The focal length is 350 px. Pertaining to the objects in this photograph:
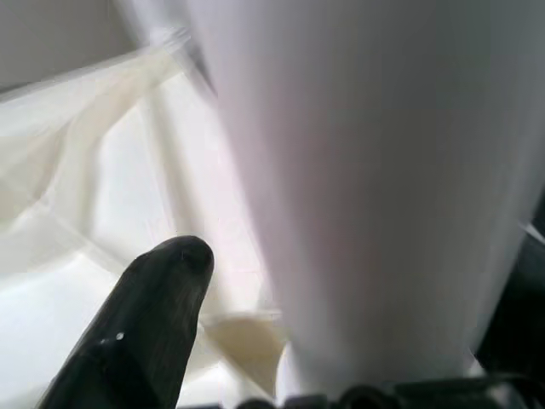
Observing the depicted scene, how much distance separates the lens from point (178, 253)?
88mm

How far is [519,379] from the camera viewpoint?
6.1 centimetres

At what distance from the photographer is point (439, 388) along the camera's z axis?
0.057 meters
